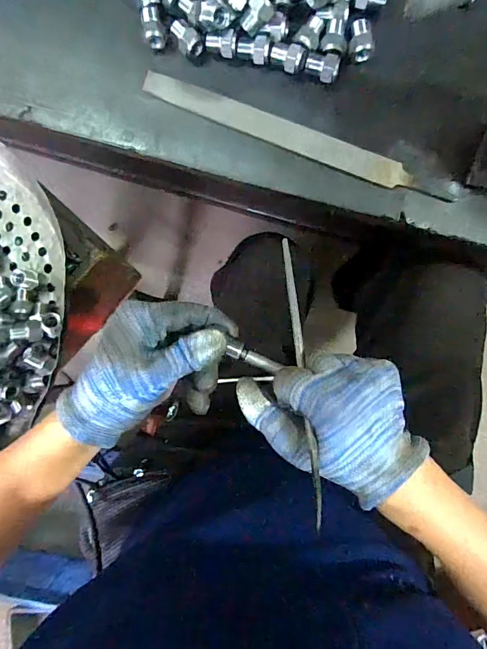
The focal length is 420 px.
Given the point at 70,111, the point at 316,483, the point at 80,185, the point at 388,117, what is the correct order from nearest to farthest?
the point at 316,483 → the point at 388,117 → the point at 70,111 → the point at 80,185

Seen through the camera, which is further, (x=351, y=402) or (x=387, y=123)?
(x=387, y=123)

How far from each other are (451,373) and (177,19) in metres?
0.439

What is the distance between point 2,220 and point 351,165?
38.1 cm

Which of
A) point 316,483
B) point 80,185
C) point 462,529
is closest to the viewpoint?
point 316,483

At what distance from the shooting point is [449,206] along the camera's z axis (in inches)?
14.61

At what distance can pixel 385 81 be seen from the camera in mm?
371

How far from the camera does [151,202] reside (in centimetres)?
99.8

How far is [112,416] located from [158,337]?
0.199 feet

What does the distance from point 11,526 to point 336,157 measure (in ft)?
1.294

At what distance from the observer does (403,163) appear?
371 mm

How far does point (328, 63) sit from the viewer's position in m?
0.364

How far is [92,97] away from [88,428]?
1.067ft

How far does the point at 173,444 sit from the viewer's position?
507mm

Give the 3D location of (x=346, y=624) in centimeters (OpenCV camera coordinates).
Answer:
(5.2, 15.2, 20.9)

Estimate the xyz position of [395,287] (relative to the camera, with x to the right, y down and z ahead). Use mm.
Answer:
(178, -43, 485)

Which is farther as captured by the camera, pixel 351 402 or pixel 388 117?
pixel 388 117

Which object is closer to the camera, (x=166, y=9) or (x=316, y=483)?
(x=316, y=483)

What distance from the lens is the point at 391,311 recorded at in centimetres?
48.7

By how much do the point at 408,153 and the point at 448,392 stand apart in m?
0.247

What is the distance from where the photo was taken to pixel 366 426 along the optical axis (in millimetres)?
258

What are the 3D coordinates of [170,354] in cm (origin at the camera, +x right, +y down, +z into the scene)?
(-4.7, 1.9, 27.2)

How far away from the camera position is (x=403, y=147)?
1.212 feet
